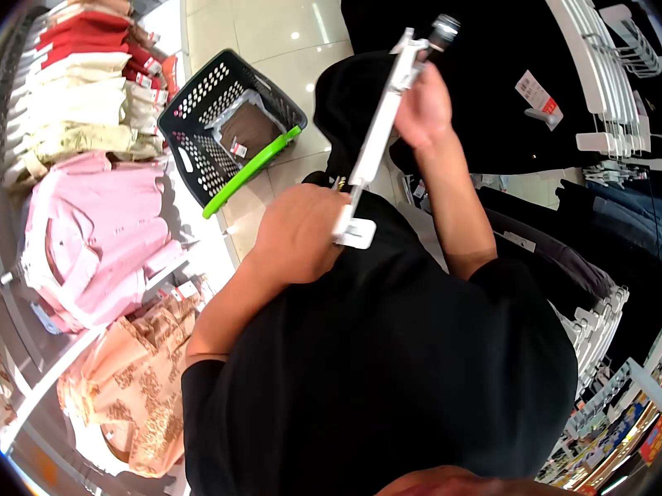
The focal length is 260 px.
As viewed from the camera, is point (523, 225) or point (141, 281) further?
point (141, 281)

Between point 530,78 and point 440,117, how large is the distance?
17.9cm

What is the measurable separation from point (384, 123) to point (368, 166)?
0.149ft

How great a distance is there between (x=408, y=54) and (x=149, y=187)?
2.973 ft

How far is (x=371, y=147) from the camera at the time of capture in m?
0.192

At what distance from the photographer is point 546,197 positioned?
1.312m

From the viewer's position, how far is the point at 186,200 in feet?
3.840

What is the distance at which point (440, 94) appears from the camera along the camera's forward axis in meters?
0.244

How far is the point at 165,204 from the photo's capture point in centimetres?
112.5

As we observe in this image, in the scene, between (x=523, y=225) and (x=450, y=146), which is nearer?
(x=450, y=146)

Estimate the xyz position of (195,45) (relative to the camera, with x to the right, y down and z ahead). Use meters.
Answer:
(-0.796, -1.170, 0.963)

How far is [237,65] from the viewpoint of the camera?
746 millimetres

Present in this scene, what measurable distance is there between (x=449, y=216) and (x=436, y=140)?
0.105 metres

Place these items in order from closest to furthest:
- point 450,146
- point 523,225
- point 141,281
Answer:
point 450,146 < point 523,225 < point 141,281

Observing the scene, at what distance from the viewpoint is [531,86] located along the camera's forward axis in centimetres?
22.1

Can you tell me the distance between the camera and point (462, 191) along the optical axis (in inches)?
11.78

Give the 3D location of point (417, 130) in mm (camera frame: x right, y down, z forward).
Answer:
(107, -144, 279)

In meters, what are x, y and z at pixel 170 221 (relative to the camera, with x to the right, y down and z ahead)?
(-0.848, -0.134, 1.150)

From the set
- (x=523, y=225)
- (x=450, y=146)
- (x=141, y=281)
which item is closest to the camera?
(x=450, y=146)

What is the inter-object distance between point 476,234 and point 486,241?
23 millimetres

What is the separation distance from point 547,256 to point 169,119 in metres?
1.215

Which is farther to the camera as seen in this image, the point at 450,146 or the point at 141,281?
the point at 141,281

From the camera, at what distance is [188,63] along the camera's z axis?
0.973 metres
